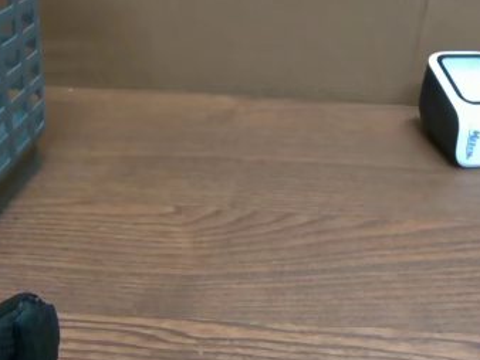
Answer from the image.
The lateral move that lines the hand up with the scanner is 8.1 inches to the right.
Along the tool axis, the scanner sits beyond the tool tip by 14.6 inches.
